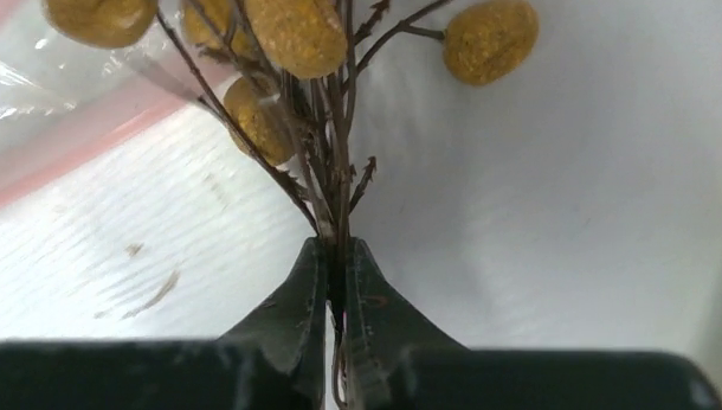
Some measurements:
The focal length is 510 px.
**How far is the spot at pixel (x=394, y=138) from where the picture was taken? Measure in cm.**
Its depth is about 14.7 cm.

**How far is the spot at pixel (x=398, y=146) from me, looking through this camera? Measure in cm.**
14.7 cm.

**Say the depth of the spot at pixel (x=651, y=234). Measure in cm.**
It's roughly 15.1 cm from the lens.

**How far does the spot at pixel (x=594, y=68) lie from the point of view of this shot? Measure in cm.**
13.7 cm or so.

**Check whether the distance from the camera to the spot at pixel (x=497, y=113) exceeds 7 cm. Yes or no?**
yes

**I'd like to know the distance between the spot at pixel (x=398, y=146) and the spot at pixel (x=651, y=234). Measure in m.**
Around 0.078 m, point to point.

